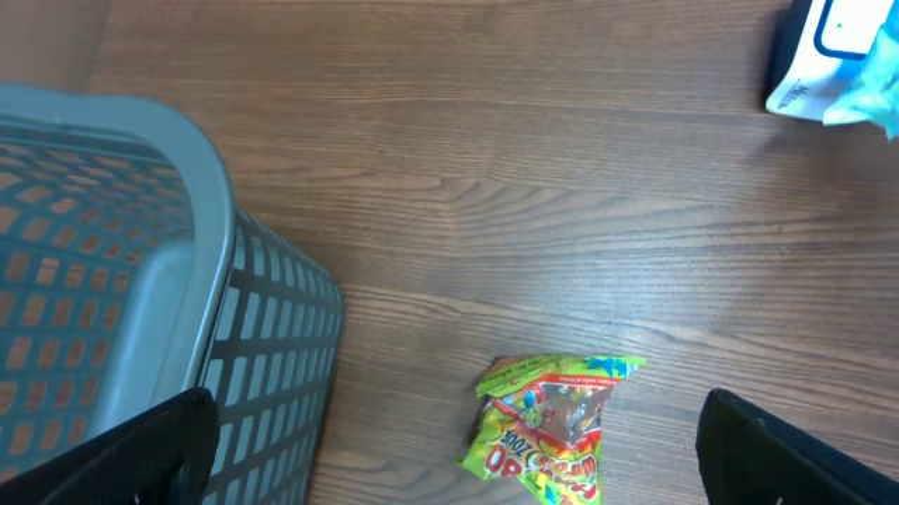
Robot self-check: advance 20 cm in gripper direction; still short of the crinkled mint-green plastic wipes packet? Answer yes or no.
Answer: Yes
How much up or down, in tool terms, separates the jaws' aim from the crinkled mint-green plastic wipes packet? Measure in centimeters. Reply in plain English.
Answer: I'd say 2.5 cm up.
how far sideways is the crinkled mint-green plastic wipes packet from the tool tip
Measure in centimeters. Reply in plain English.
Answer: That's 32.7 cm right.
